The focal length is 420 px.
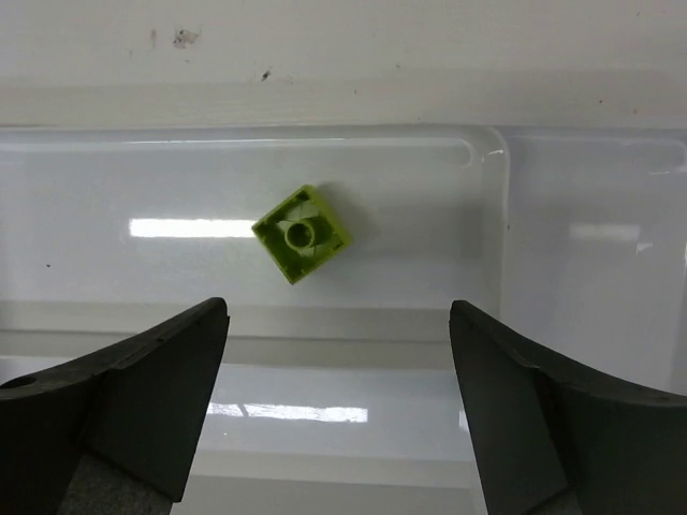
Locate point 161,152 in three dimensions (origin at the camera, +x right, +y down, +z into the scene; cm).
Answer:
(-9.3, -4.9, 20.2)

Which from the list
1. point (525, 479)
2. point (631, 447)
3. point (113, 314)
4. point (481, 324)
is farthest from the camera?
point (113, 314)

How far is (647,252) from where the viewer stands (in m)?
0.194

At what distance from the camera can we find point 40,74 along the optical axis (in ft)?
0.667

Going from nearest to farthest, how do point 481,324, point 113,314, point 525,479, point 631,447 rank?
point 631,447
point 525,479
point 481,324
point 113,314

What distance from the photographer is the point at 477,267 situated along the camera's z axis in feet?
0.655

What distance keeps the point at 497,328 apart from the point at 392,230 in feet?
0.316

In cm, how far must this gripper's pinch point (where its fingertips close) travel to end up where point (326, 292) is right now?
5.8

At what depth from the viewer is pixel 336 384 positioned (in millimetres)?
214

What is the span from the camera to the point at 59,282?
0.216 meters

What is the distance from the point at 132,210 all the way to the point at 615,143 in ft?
0.756

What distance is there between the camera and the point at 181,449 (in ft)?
0.365

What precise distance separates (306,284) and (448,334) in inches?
2.88

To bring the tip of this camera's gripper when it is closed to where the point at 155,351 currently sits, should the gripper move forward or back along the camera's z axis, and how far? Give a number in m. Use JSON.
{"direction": "back", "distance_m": 0.053}

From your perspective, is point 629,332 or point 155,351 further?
point 629,332

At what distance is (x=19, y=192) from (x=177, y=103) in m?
0.095

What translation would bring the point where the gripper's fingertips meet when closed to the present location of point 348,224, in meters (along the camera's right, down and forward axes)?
(0.004, -0.033, 0.052)

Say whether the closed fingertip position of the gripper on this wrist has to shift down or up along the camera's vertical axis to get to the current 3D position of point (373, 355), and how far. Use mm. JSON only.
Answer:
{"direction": "down", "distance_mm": 31}

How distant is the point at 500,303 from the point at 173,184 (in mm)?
169

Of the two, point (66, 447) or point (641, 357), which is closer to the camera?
point (66, 447)

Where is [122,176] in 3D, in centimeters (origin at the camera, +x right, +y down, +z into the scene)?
(-11.3, -3.8, 20.6)

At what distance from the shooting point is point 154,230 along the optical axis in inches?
8.21

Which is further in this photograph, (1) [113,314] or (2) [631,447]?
(1) [113,314]

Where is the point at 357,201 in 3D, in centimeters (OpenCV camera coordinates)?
(0.2, -2.5, 19.9)

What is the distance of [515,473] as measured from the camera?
0.287 feet

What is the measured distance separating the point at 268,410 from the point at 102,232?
124 millimetres

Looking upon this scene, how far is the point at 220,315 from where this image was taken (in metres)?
0.142
